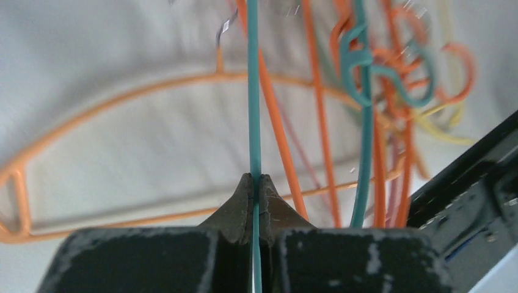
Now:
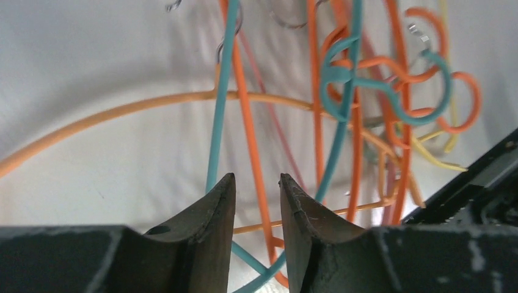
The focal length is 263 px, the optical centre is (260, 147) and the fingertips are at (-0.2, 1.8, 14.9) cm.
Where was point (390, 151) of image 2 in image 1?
[392, 125]
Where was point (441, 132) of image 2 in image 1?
[445, 105]
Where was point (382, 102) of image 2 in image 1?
[383, 80]
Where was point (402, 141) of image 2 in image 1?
[403, 114]
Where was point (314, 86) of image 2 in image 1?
[314, 65]
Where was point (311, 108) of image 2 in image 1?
[312, 87]
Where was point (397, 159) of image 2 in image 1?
[400, 132]
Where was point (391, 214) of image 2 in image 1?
[399, 188]
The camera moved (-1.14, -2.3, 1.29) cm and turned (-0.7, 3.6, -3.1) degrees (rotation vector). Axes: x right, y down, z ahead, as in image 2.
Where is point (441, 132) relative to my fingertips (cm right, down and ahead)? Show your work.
In image 1: (445, 105)
Lens distortion: small
With the camera's turn undone = (445, 105) rotated by (0.7, -3.6, 3.1) degrees = (424, 113)
Disparity in y = 113 - 132 = -19 px
Pixels from centre = 113 - 147 = -34 px
Depth = (focal length × move down - pixels from centre × move ahead) / disparity = (263 × (-2.3) - (-34) × 1.29) / (-19) = (-604.9 - (-43.86)) / (-19) = -561.04 / (-19) = 29.5 cm
Right of the camera ≈ 20.6 cm
Down from the camera ≈ -1.8 cm
Offset = (right, down, depth) - fingertips = (20.6, -1.8, 29.5) - (-0.2, 1.8, 14.9) = (20.8, -3.6, 14.6) cm
Between the fingers? no
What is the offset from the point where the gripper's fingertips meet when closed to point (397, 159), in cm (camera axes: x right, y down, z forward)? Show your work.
In image 1: (400, 132)
Lens distortion: small
With the camera's turn undone = (400, 132) rotated by (0.7, -3.6, 3.1) degrees = (380, 136)
Disparity in y = 136 - 159 = -23 px
Pixels from centre = 136 - 147 = -11 px
Depth = (focal length × move down - pixels from centre × move ahead) / disparity = (263 × (-2.3) - (-11) × 1.29) / (-23) = (-604.9 - (-14.19)) / (-23) = -590.71 / (-23) = 25.7 cm
Right of the camera = (x - centre x) × depth / focal length = (397 - 260) × 25.7 / 263 = 13.4 cm
Down from the camera = (y - centre y) × depth / focal length = (159 - 147) × 25.7 / 263 = 1.2 cm
Offset = (right, down, depth) - fingertips = (13.4, 1.2, 25.7) - (-0.2, 1.8, 14.9) = (13.6, -0.6, 10.8) cm
Between the fingers? no
